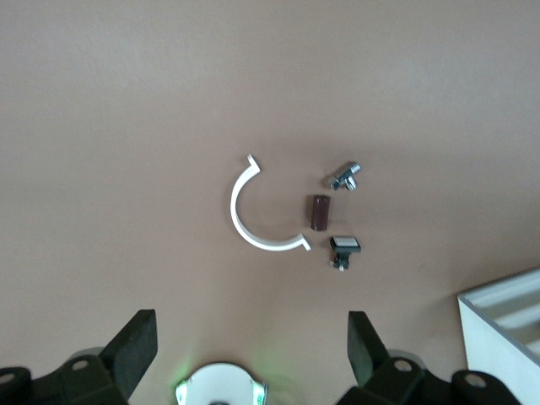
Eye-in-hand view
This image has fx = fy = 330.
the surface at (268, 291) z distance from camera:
64.5 cm
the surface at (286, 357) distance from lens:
70.2 cm
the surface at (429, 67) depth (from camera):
53.5 cm
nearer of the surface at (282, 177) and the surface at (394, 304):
The surface at (282, 177)
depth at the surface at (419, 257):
65.3 cm
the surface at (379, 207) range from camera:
60.9 cm
